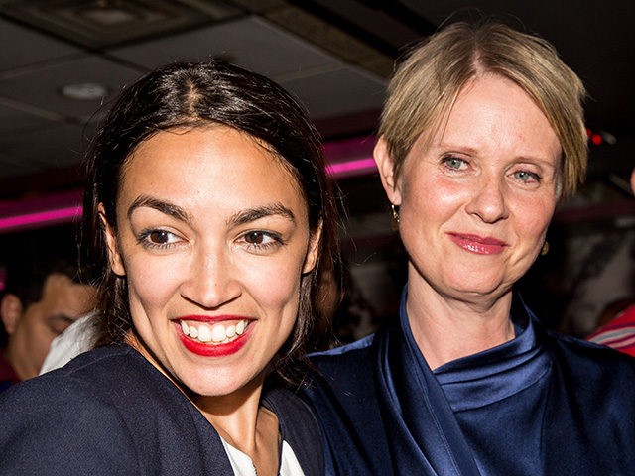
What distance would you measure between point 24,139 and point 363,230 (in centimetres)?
537

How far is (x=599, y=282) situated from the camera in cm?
962

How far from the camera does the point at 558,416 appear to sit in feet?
5.76

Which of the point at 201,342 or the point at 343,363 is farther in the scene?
the point at 343,363

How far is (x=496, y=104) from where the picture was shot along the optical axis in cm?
181

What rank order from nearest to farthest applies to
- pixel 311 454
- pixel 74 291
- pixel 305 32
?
pixel 311 454 → pixel 74 291 → pixel 305 32

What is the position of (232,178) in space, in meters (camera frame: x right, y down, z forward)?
(-0.13, -0.09, 1.39)

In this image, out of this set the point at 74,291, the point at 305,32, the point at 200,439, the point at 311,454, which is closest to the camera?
the point at 200,439

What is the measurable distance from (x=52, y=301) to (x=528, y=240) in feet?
7.40

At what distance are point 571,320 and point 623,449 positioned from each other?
304 inches

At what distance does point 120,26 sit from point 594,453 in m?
3.25

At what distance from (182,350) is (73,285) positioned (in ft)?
7.27

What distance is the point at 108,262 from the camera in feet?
5.28

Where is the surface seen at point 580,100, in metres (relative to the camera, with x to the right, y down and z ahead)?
(0.56, -0.29, 1.93)

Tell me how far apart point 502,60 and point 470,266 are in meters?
0.43

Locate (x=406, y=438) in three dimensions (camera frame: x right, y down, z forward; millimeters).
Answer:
(170, 385, 1732)

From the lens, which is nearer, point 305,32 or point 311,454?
point 311,454

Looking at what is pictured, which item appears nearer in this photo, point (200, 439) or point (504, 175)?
point (200, 439)

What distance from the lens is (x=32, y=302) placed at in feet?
11.6

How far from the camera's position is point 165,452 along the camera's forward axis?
4.18 feet

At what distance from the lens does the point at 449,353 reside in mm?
1904

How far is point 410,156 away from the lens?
1894 mm

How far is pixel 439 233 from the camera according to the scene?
1.83m
